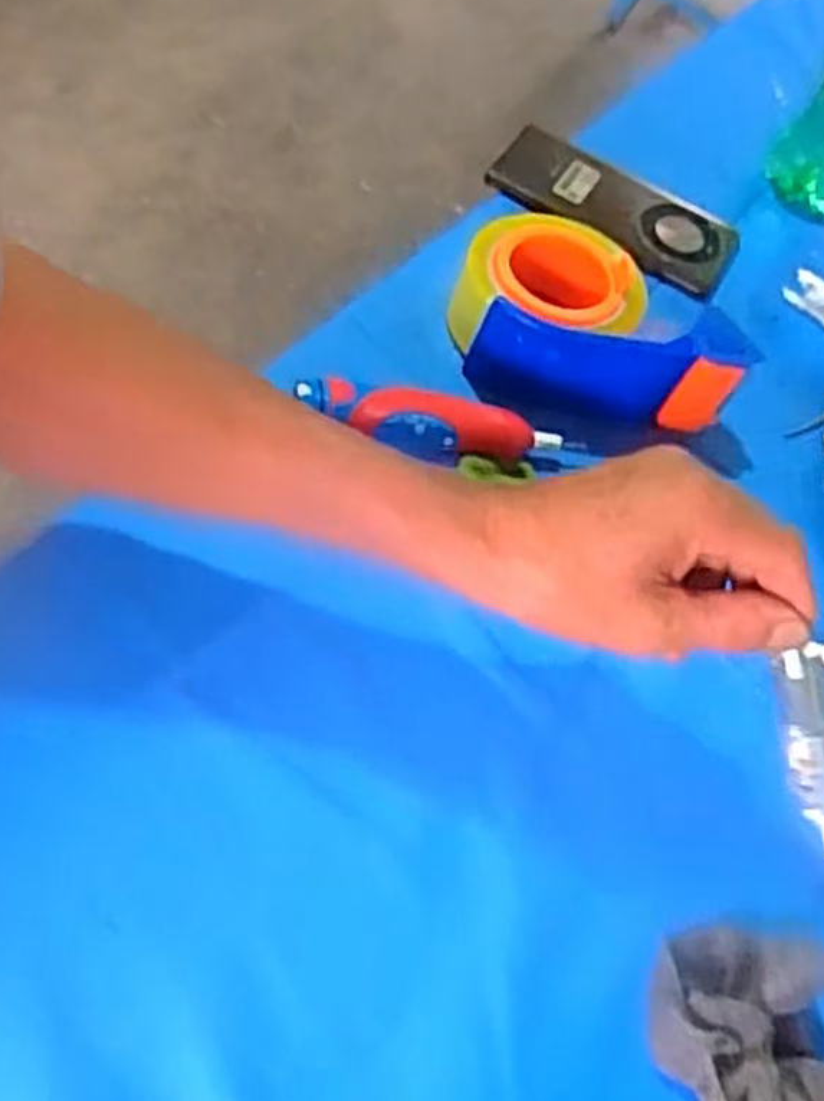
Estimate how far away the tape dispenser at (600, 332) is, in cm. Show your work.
Opposite edges: (451, 288), (752, 358)
True span ~ 18.1 cm
Span in the image = sqrt((752 - 451)**2 + (358 - 288)**2) = 309 px
Focal length ~ 1000 px
Depth = focal length * true span / span in the image = 1000 * 18.1 / 309 = 58.6 cm
